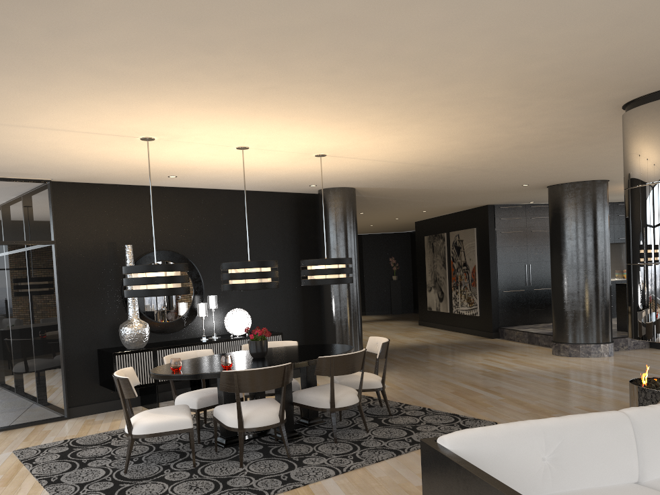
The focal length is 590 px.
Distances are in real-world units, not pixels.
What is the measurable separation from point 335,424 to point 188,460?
1.30 metres

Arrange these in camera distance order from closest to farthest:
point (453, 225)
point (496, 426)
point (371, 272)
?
point (496, 426)
point (453, 225)
point (371, 272)

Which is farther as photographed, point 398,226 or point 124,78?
point 398,226

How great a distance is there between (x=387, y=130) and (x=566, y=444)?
3248 mm

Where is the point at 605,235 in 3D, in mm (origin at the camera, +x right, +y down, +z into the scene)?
(4261, -187, 9217)

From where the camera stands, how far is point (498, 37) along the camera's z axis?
3.25 m

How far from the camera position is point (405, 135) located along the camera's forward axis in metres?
5.46

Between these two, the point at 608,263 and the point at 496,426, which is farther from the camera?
the point at 608,263

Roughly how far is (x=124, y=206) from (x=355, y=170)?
2.84 metres

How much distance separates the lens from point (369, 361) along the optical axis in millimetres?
9871

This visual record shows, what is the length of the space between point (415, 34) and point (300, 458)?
3334mm

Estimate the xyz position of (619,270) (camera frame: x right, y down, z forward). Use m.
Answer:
(6.67, 0.52, 13.69)

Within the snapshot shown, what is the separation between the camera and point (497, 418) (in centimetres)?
578

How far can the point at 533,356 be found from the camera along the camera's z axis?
31.1ft

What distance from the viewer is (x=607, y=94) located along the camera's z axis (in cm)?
445

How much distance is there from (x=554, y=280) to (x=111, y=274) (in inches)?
263

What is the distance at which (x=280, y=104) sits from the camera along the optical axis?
428cm

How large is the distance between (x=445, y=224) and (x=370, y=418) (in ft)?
28.4

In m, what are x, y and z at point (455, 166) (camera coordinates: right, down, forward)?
(1.52, -0.97, 7.28)

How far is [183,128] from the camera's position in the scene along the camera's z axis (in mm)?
4813

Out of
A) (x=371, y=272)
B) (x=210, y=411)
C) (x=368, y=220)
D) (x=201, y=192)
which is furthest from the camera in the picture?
(x=371, y=272)

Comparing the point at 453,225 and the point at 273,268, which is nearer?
the point at 273,268

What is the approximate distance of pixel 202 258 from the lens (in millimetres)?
7897
